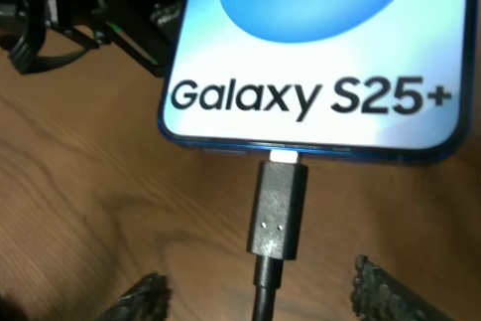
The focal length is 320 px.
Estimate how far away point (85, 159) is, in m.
0.450
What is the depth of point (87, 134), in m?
0.472
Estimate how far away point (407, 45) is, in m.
0.072
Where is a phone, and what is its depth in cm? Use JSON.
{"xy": [328, 78], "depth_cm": 7.6}
